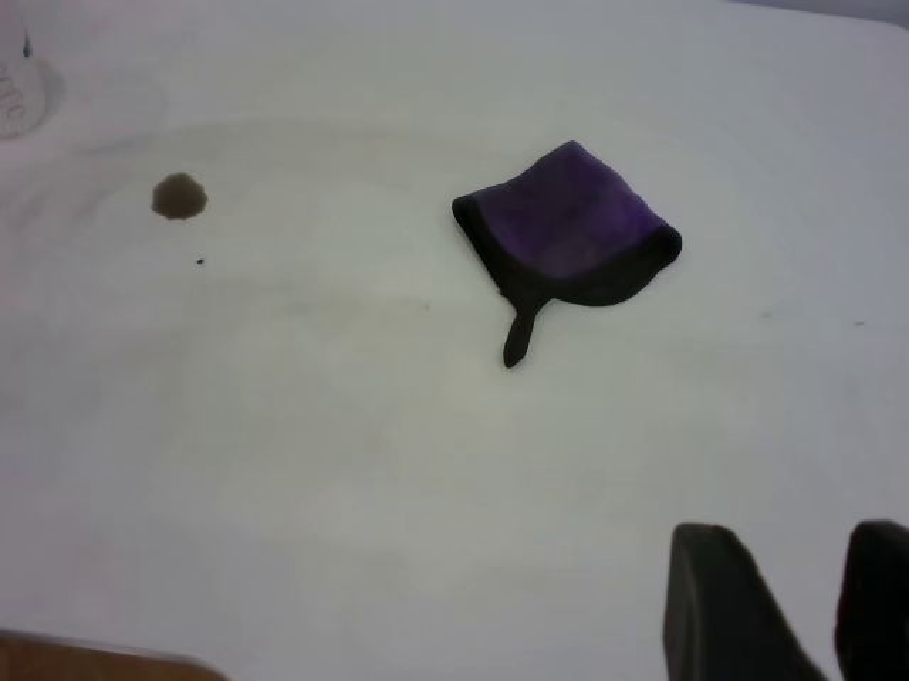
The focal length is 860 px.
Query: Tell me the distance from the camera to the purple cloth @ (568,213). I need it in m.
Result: Roughly 0.584 m.
